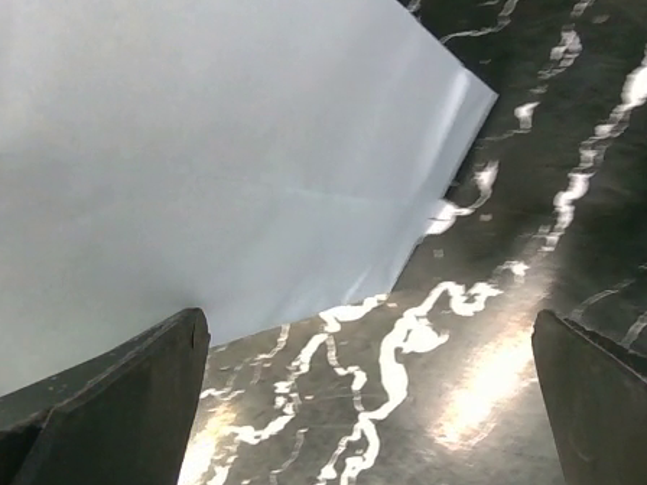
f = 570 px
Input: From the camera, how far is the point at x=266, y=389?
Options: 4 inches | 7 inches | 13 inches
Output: 13 inches
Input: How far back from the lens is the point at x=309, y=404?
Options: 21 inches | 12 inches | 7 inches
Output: 12 inches
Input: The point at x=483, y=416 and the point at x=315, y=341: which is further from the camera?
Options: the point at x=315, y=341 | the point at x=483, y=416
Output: the point at x=315, y=341
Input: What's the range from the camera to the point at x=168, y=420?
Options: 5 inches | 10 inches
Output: 5 inches
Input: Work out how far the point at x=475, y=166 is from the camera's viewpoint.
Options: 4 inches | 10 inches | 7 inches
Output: 10 inches
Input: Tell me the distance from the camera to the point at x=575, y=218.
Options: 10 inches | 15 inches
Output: 10 inches
